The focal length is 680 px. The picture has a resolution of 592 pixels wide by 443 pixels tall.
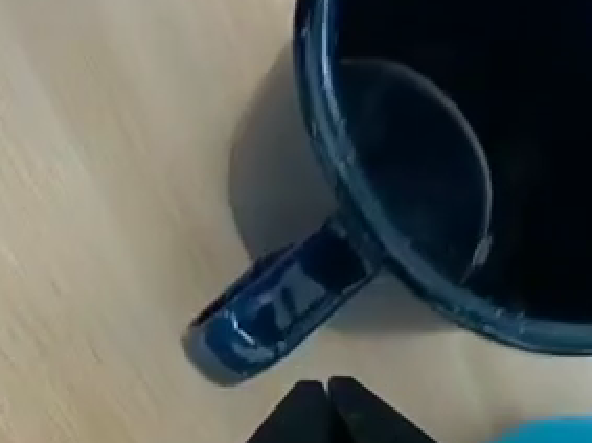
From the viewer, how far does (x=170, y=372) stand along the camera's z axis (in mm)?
184

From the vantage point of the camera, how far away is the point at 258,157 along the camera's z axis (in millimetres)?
207

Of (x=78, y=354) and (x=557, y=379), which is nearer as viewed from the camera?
(x=78, y=354)

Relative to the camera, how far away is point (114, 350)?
181 millimetres

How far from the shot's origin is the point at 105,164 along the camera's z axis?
0.627 feet

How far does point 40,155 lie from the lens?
0.610 feet

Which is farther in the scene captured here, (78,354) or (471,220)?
(471,220)

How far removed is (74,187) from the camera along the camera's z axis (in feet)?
0.613

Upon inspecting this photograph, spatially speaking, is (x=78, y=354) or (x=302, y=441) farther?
(x=78, y=354)

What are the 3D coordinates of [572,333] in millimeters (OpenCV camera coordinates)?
(54, 22, 135)

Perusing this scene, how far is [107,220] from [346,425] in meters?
0.123

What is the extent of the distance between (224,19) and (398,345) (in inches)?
4.44

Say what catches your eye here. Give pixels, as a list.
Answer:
- black mug (534,115)

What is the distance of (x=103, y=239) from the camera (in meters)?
0.186

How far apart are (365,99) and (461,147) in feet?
0.115

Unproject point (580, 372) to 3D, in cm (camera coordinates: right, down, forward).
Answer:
(9.4, 5.1, 22.6)

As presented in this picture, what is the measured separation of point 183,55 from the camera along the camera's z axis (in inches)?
8.08

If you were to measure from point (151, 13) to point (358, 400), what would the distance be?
0.492 feet
